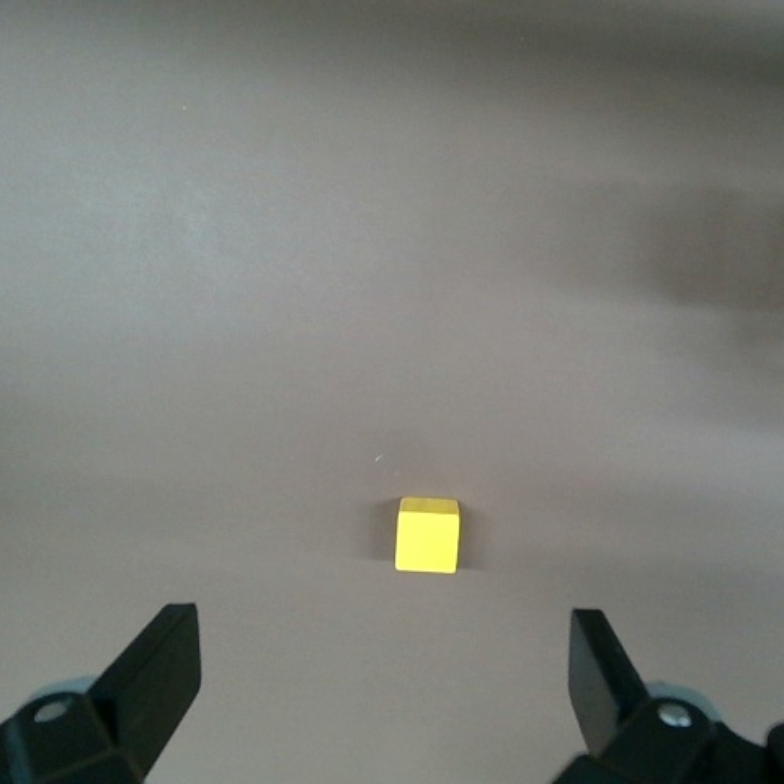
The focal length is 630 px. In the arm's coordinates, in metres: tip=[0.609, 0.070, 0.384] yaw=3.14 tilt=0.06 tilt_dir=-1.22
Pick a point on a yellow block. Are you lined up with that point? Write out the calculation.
Yellow block: pixel (430, 521)
Spot straight below the gripper: (425, 436)
Offset right in the image ≈ 0.004 m
Offset up in the image ≈ -0.063 m
Image right, in the arm's axes = (cos(yaw), sin(yaw)) = (cos(3.14), sin(3.14)) = (-1.000, 0.002)
Image up, in the arm's axes = (-sin(yaw), cos(yaw)) = (-0.002, -1.000)
Move = offset right × image right + offset up × image up = 0.004 × (-1.000, 0.002) + (-0.063) × (-0.002, -1.000) = (-0.004, 0.063) m
New position = tip + move = (0.609, 0.070) + (-0.004, 0.063) = (0.605, 0.133) m
Length of the move = √((-0.004)² + 0.063²) = 0.063 m
Lined up (within 0.02 m)? 0.063 ≥ 0.02, so no
